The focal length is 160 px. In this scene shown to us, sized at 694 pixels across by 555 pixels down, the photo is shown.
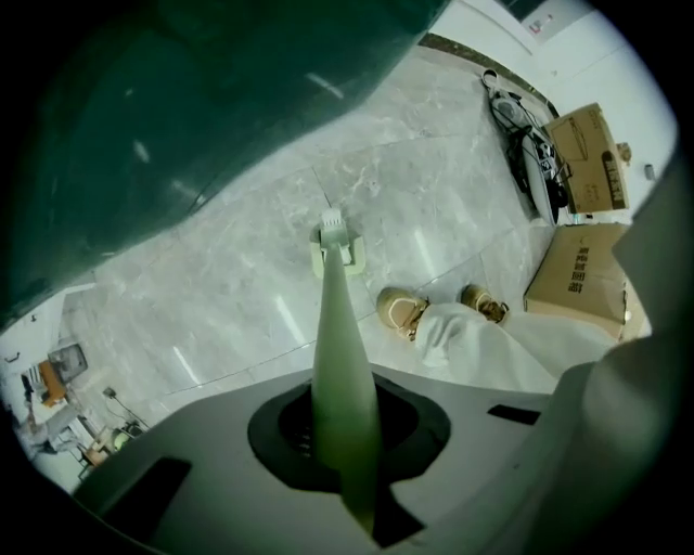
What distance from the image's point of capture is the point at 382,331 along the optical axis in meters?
0.427

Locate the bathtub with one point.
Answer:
(163, 130)

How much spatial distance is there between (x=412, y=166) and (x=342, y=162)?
0.633 feet

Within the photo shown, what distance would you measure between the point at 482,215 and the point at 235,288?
0.759 m

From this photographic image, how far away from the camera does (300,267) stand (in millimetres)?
368

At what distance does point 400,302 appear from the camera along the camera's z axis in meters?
0.368

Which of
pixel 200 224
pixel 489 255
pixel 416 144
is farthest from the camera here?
pixel 489 255

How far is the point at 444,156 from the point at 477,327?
487 millimetres

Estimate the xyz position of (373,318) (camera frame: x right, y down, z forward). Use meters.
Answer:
(0.069, 0.105, 0.417)

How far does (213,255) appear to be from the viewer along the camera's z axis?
0.335m

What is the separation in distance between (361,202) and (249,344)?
1.491ft

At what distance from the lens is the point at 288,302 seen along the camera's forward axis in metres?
0.374

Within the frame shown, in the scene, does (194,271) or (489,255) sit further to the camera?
(489,255)

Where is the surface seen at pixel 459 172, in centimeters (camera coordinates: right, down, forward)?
(35.2, -33.1, 40.2)

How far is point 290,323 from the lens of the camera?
38.1 centimetres

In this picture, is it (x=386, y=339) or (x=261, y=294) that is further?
(x=386, y=339)

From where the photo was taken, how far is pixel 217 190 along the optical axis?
301 mm

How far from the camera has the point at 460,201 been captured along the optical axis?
16.29 inches
